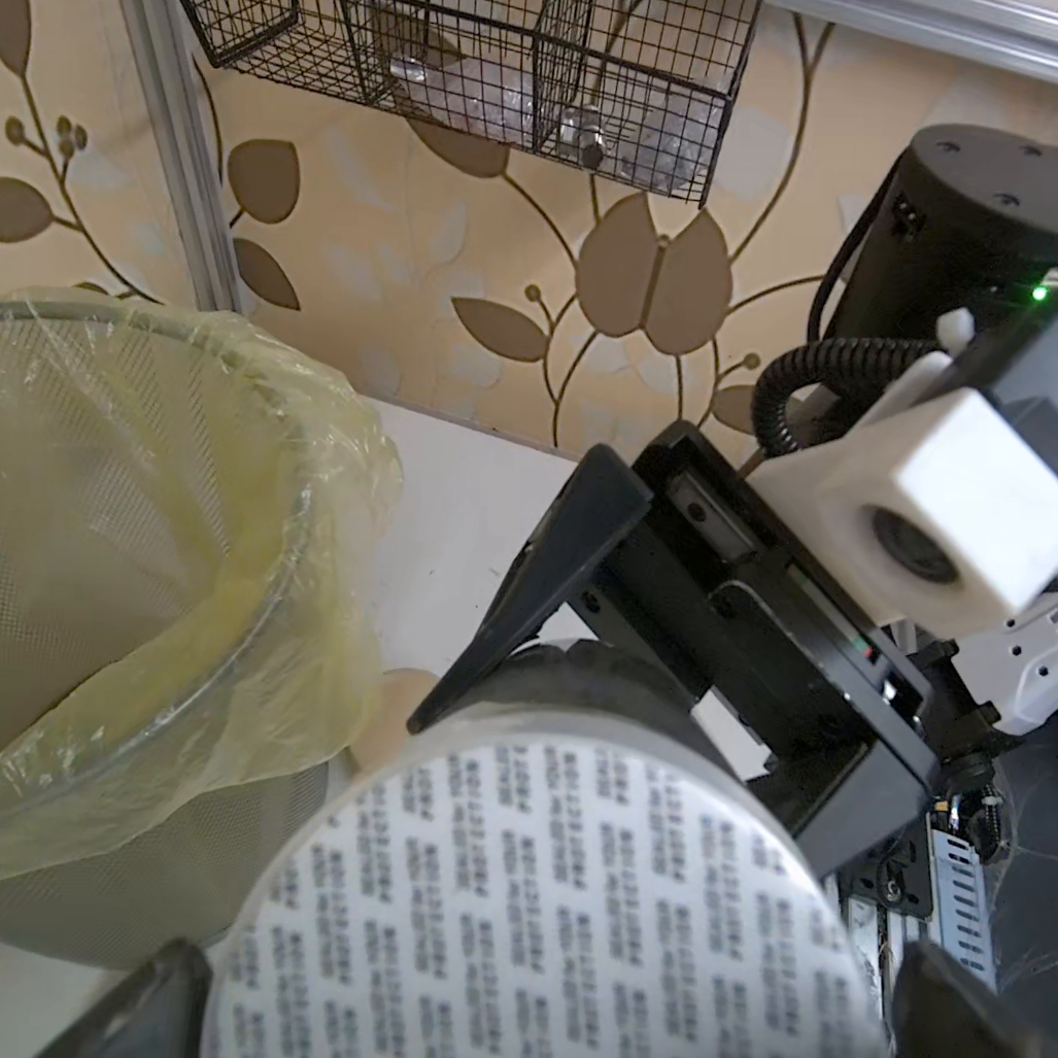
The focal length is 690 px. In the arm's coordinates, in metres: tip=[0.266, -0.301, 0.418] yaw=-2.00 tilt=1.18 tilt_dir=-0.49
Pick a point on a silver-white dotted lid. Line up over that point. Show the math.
Silver-white dotted lid: at (540, 1003)
Spot straight below the gripper: (555, 978)
Gap right in the picture ≈ -0.003 m
Gap up in the picture ≈ -0.005 m
Picture right, in the arm's axes = (cos(yaw), sin(yaw)) = (cos(-2.00), sin(-2.00)) = (-0.416, -0.909)
Picture up, in the arm's axes = (-sin(yaw), cos(yaw)) = (0.909, -0.416)
Move = gap right × picture right + gap up × picture up = -0.003 × (-0.416, -0.909) + (-0.005) × (0.909, -0.416) = (-0.003, 0.005) m
Goal = tip + move = (0.266, -0.301) + (-0.003, 0.005) = (0.263, -0.296) m
Distance to move = √((-0.003)² + 0.005²) = 0.006 m
Lined up already (within 0.02 m)? 0.006 < 0.02, so yes
